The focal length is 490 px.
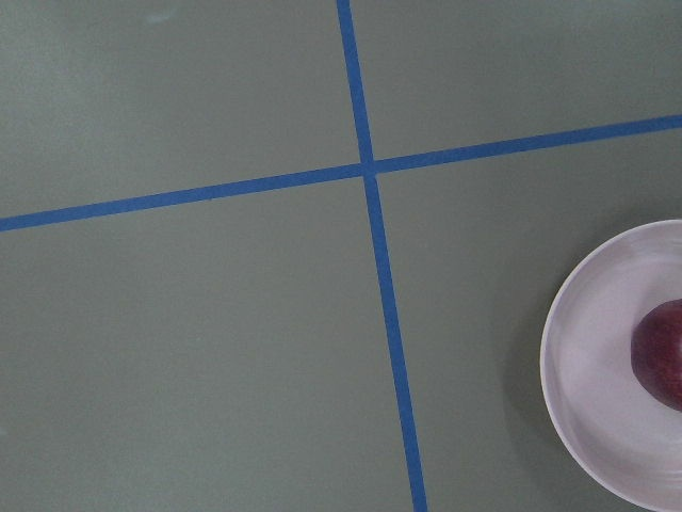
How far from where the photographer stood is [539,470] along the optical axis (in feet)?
1.18

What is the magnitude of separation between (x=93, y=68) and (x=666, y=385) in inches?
18.00

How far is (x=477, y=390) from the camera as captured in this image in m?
0.36

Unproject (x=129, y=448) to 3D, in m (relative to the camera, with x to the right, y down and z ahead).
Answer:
(-0.157, 0.141, 0.367)

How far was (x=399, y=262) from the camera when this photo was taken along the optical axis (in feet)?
1.21

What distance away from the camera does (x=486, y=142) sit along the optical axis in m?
0.37

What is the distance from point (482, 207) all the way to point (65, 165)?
1.040 ft

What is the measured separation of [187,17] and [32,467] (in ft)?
1.18

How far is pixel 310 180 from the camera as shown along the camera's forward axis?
372 millimetres

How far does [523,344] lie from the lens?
1.189 feet

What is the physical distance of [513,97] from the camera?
371 millimetres

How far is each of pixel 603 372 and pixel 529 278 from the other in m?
0.08

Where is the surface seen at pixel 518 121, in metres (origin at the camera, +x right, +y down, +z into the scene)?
(0.133, -0.102, 0.370)

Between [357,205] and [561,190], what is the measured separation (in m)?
0.15

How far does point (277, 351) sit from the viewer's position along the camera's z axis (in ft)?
1.20

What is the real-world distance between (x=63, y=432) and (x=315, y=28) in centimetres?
35.9

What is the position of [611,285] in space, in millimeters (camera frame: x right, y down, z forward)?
(193, 19, 354)

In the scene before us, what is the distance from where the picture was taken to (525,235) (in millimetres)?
366
